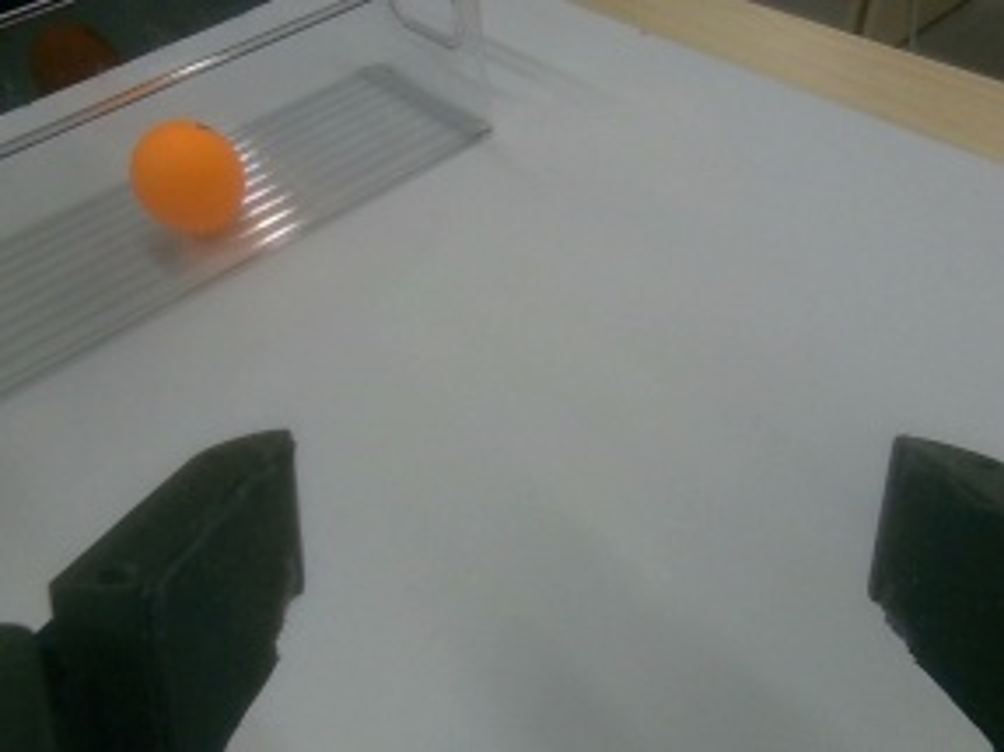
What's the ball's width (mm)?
About 39 millimetres.

